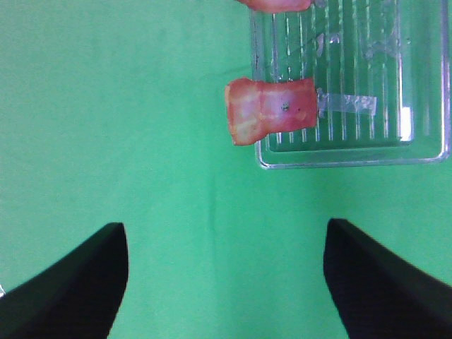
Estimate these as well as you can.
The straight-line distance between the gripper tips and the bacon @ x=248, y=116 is 13.0 centimetres.
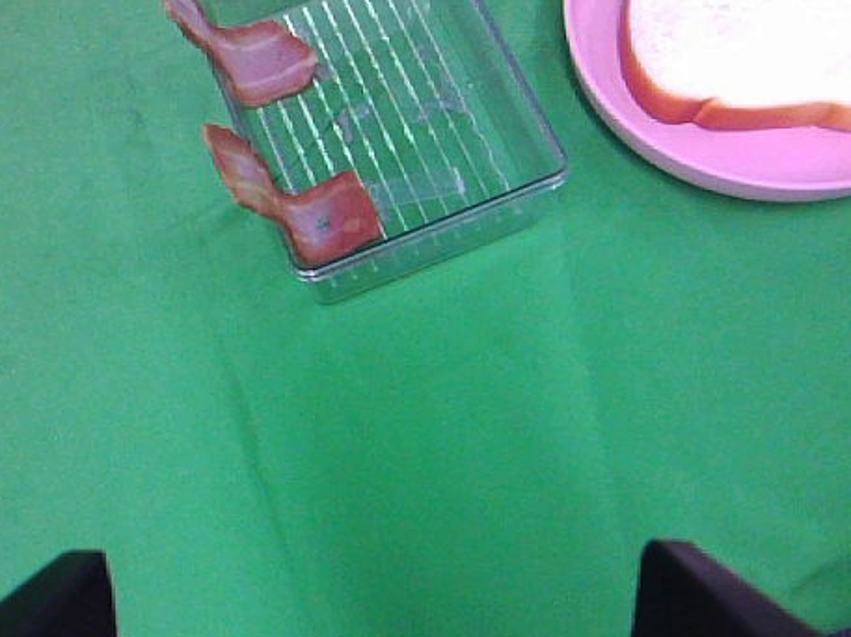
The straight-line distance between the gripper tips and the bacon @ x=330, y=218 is 35.4 centimetres.
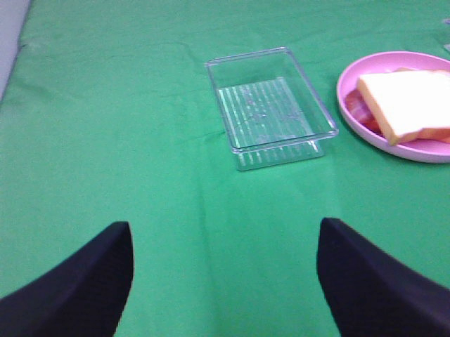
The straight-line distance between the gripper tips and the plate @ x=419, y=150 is 38.2 centimetres.
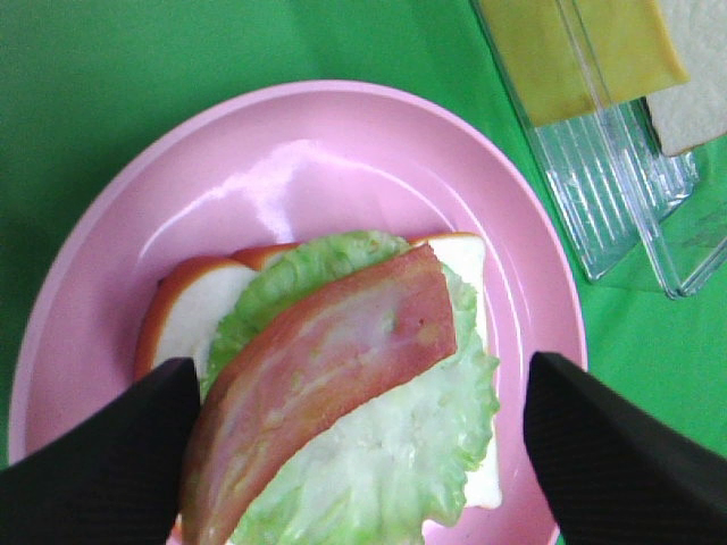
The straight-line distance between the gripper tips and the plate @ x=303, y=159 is 10.1 centimetres.
